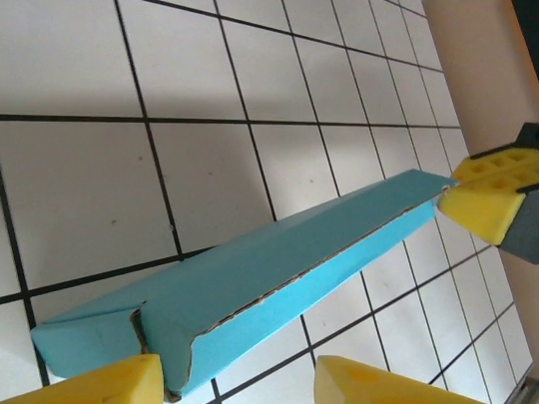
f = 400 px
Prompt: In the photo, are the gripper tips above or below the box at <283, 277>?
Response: In the photo, the gripper tips are below the box at <283, 277>.

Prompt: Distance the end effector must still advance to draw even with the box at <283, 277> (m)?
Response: Projected onto the approach axis, the distance from the fingertips to the box at <283, 277> comes to 0.041 m.

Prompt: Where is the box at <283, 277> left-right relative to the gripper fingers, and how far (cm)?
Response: Relative to the jaws, the side-to-side position of the box at <283, 277> is 1.6 cm right.

